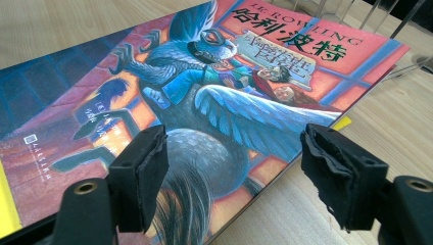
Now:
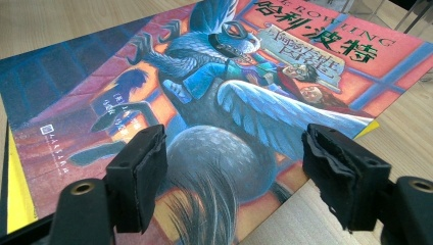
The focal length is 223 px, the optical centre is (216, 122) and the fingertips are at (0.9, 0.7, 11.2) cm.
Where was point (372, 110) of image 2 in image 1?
[340, 105]
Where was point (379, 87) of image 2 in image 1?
[347, 83]
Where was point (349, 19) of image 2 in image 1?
[321, 22]
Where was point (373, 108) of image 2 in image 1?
[341, 103]
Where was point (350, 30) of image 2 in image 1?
[322, 32]
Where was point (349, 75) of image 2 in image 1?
[320, 73]
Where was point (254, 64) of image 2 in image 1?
[231, 68]
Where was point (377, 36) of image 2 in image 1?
[346, 36]
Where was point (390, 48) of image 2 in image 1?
[358, 47]
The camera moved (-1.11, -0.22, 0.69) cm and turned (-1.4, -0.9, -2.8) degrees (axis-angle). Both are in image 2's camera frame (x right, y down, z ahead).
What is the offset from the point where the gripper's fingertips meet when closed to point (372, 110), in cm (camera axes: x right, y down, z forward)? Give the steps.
Match in image 1: (340, 105)
Lens distortion: small
Corrected for the turn = (340, 105) rotated by (1.4, 0.9, 2.8) degrees = (346, 106)
Shift in x = 346 - 372 = -26 px
Pixels from centre = 346 - 216 = 130 px
Depth = (focal length * move right - pixels from centre * move ahead) / shift = (223 * (-1.11) - 130 * 0.69) / (-26) = (-247.53 - 89.7) / (-26) = -337.23 / (-26) = 13.0 cm
Right of the camera = (x - centre x) * depth / focal length = (372 - 216) * 13.0 / 223 = 9.1 cm
Down from the camera = (y - centre y) * depth / focal length = (110 - 122) * 13.0 / 223 = -0.7 cm
Offset = (right, down, depth) - fingertips = (9.1, -0.7, 13.0) - (0.9, 0.7, 11.2) = (8.2, -1.4, 1.8) cm
Between the fingers? no
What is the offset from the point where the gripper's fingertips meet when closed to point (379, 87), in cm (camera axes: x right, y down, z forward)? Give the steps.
Match in image 1: (347, 83)
Lens distortion: small
Corrected for the turn = (347, 83) rotated by (1.4, 0.9, 2.8) degrees = (354, 84)
Shift in x = 354 - 379 = -25 px
Pixels from centre = 354 - 216 = 138 px
Depth = (focal length * move right - pixels from centre * move ahead) / shift = (223 * (-1.11) - 138 * 0.69) / (-25) = (-247.53 - 95.22) / (-25) = -342.75 / (-25) = 13.7 cm
Right of the camera ~ 10.2 cm
Down from the camera ~ -2.2 cm
Offset = (right, down, depth) - fingertips = (10.2, -2.2, 13.7) - (0.9, 0.7, 11.2) = (9.3, -2.9, 2.5) cm
Between the fingers? no
